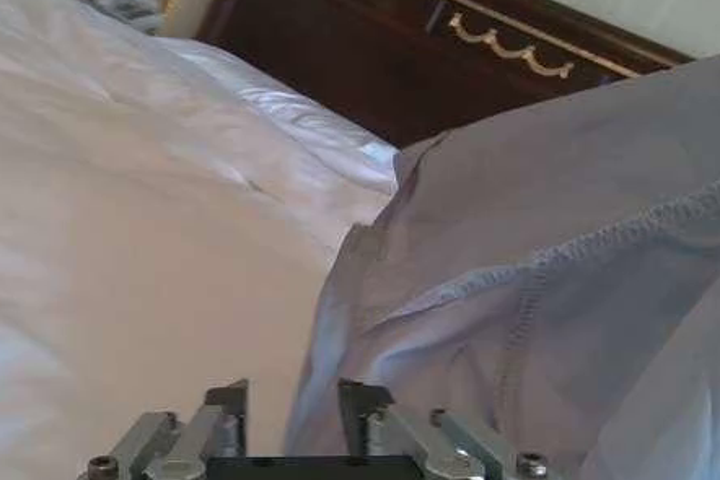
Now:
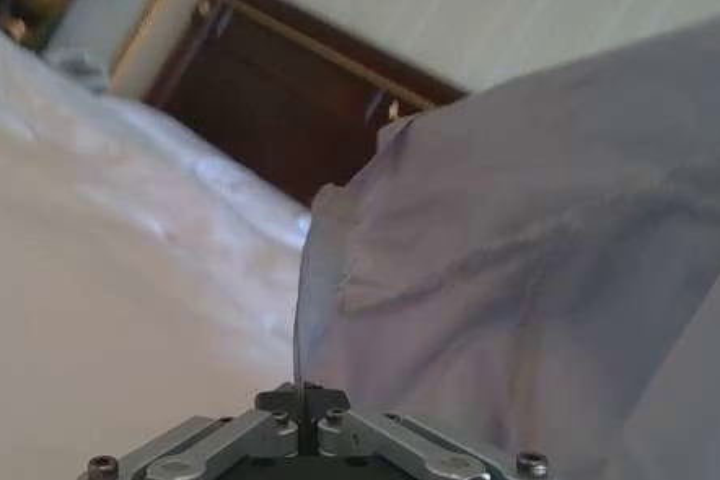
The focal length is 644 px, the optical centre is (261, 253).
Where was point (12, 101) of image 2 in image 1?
[83, 60]
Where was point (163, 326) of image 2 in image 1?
[265, 277]
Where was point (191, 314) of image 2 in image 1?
[286, 262]
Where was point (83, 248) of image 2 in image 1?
[182, 209]
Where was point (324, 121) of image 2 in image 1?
[383, 39]
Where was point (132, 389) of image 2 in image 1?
[252, 342]
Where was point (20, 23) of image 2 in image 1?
out of view
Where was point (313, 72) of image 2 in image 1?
out of view
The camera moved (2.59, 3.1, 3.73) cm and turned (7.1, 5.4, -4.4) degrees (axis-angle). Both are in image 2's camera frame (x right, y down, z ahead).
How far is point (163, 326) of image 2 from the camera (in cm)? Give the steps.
Match in image 1: (265, 277)
Lens distortion: small
Corrected for the turn = (265, 277) rotated by (-7.1, -5.4, 4.4) degrees = (199, 356)
Shift in x = 199 − 163 = 36 px
Pixels from centre = 199 − 261 = -62 px
Depth = (focal length × move right − pixels from centre × move ahead) / shift = (644 × 2.59 − (-62) × 3.73) / 36 = (1667.96 − (-231.26)) / 36 = 1899.22 / 36 = 52.8 cm
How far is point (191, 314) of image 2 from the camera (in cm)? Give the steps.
Match in image 1: (286, 262)
Lens distortion: small
Corrected for the turn = (286, 262) rotated by (-7.1, -5.4, 4.4) degrees = (221, 342)
Shift in x = 221 − 191 = 30 px
Pixels from centre = 221 − 261 = -40 px
Depth = (focal length × move right − pixels from centre × move ahead) / shift = (644 × 2.59 − (-40) × 3.73) / 30 = (1667.96 − (-149.2)) / 30 = 1817.16 / 30 = 60.6 cm
